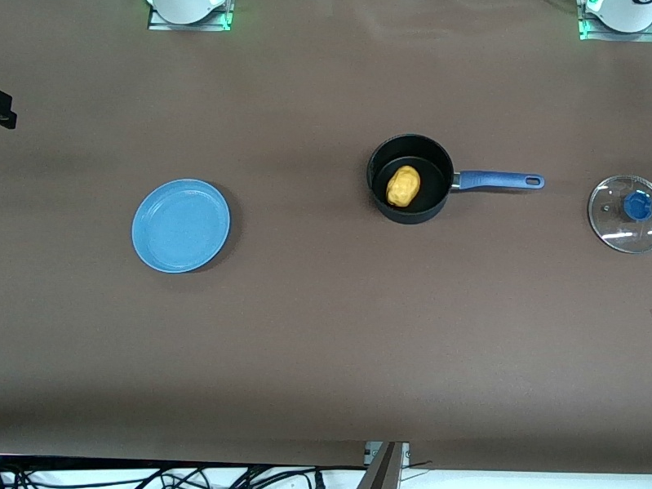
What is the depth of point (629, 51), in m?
1.235
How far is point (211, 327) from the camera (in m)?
1.031
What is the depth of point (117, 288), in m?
1.057
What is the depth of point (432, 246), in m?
1.086
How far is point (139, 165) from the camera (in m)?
1.145
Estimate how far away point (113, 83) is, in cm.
121.0
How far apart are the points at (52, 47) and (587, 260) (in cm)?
129.4
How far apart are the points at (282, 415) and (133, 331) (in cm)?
33.5
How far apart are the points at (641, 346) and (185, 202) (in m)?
0.959
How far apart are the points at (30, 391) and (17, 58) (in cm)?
75.5
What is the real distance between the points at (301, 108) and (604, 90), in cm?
68.3
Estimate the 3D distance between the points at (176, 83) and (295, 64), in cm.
27.2
